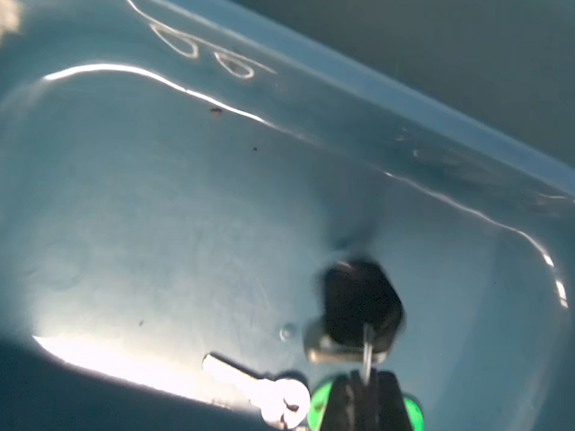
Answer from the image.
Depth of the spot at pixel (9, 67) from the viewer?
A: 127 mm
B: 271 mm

A

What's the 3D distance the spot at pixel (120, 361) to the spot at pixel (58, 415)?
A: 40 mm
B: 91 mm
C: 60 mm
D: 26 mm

D

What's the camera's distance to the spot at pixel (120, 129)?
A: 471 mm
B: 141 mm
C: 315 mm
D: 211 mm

B

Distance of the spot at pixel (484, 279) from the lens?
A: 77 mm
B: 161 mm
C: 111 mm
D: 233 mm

B

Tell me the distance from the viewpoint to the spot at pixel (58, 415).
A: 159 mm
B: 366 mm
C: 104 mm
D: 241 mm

A

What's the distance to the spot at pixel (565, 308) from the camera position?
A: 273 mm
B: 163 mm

B

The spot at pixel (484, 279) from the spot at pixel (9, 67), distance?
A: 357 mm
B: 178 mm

B

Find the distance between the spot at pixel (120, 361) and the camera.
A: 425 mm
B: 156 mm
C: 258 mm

B

